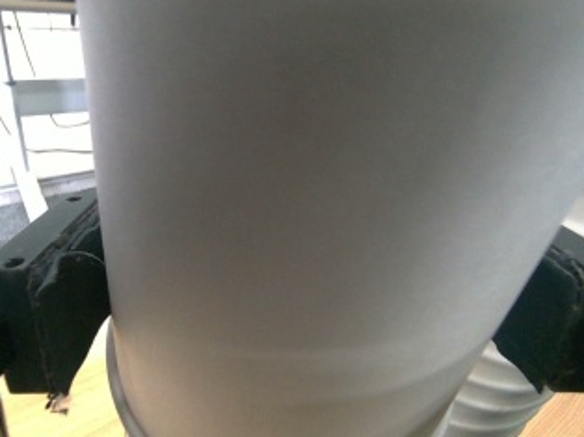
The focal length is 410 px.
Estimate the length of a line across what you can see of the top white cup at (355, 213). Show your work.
Real size ≈ 6.5 cm
Edge pixels: (101, 213), (564, 213)
Size in pixels = 564 - 101 = 463 px
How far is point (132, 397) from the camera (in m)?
0.079
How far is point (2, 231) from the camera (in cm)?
134.0
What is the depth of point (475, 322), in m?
0.059
